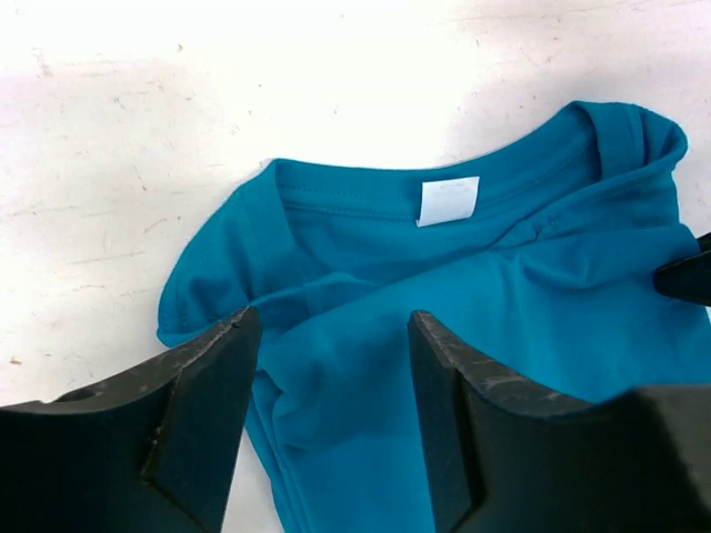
which direction does the teal t-shirt at (539, 278) have to move sideways to be centered in the pic?
(1) right
(2) left
2
How must the white label at (450, 199) translate in the camera frame (left/right, up/down, forward/back) to arrive where the teal t-shirt at (539, 278) is?
(1) left: 3.7cm; up: 3.4cm; back: 0.5cm
(2) right: 3.7cm; up: 3.4cm; back: 0.5cm
(3) right: 3.7cm; down: 3.4cm; back: 0.5cm
(4) left: 3.7cm; down: 3.4cm; back: 0.5cm
3
With the gripper camera view in mind, would the white label be narrower than 4.5cm?
(1) No
(2) Yes
2
